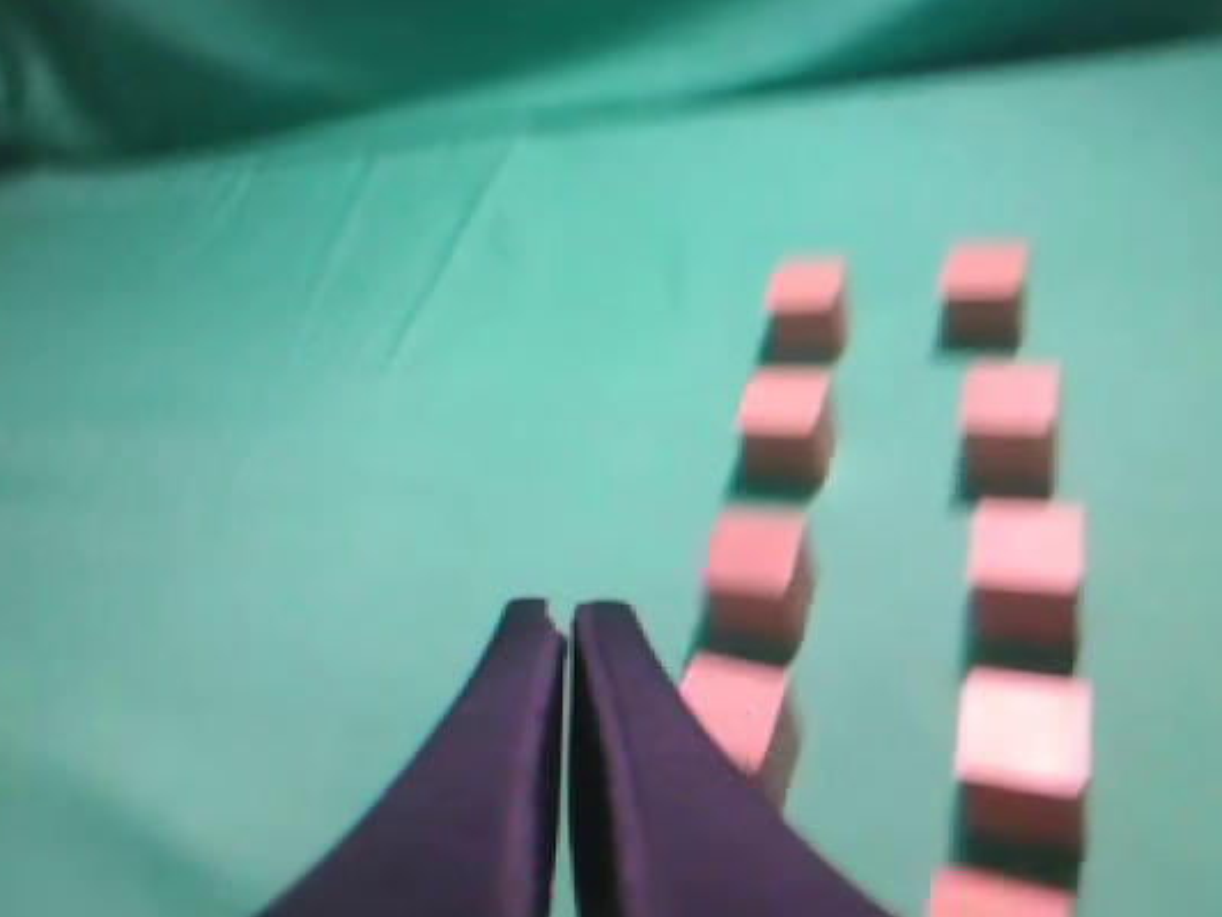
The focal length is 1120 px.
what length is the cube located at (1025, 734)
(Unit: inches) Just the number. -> 1.7
